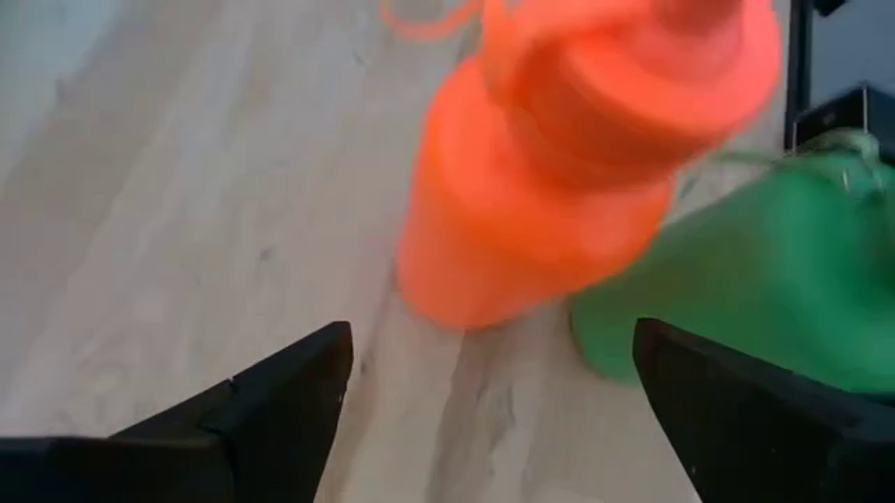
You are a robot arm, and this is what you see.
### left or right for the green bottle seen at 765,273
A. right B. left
A

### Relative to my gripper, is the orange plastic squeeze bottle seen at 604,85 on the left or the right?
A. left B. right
B

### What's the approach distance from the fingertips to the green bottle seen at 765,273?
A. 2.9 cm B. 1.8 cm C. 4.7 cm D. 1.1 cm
A

